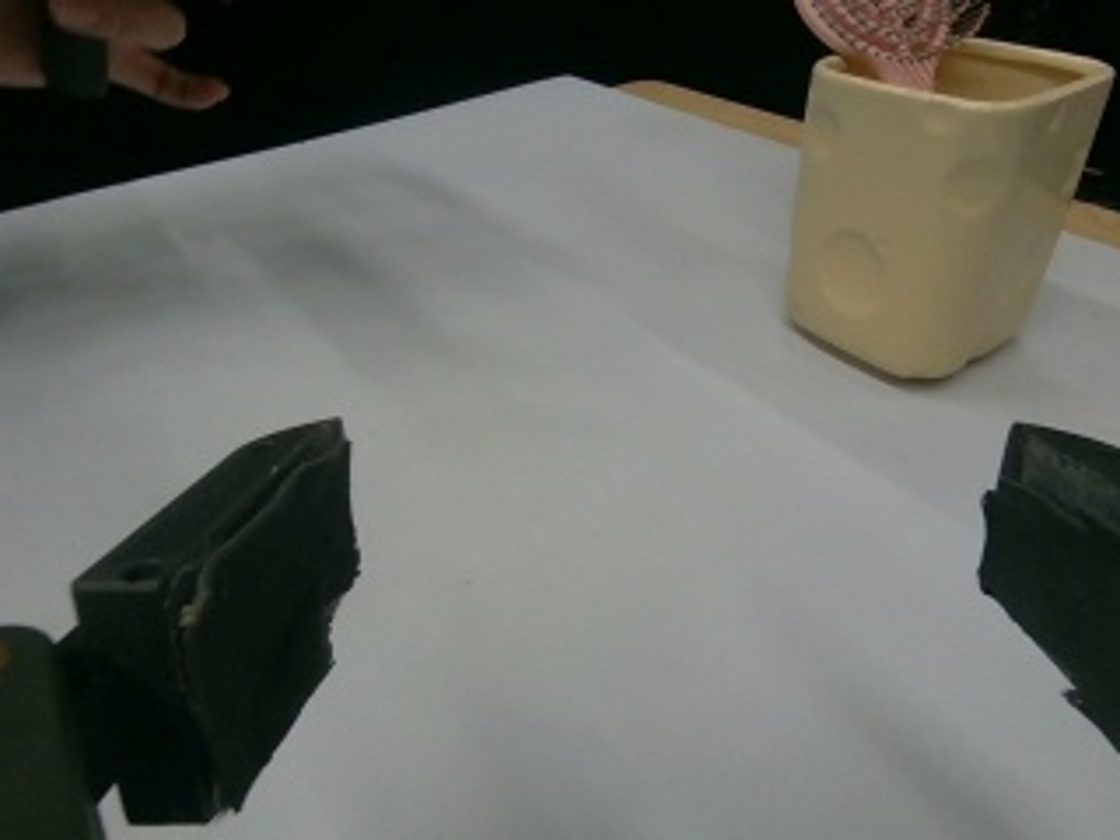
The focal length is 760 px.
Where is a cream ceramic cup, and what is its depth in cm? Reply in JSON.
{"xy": [939, 176], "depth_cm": 24.7}
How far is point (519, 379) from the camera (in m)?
0.316
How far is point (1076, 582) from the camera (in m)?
0.079
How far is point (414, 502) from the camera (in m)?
0.262
